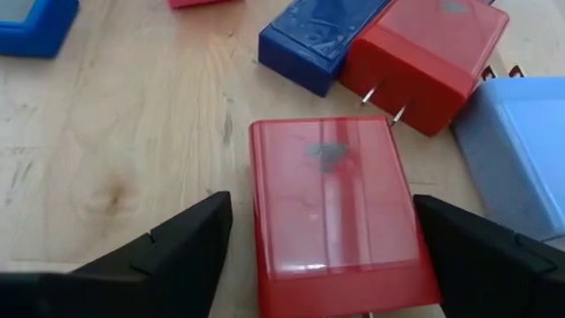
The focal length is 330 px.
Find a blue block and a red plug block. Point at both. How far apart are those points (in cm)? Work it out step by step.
Blue block: at (305, 39), depth ≈ 13.2 cm
Red plug block: at (420, 51), depth ≈ 11.9 cm
Gap across the image ≈ 4.2 cm
Depth gap = 13.2 − 11.9 = 1.3 cm
Distance = √(gap across the image² + depth gap²) = √(4.2² + 1.3²) = 4.4 cm
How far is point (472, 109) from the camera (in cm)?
12.3
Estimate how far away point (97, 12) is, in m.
0.15
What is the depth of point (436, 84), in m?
0.12
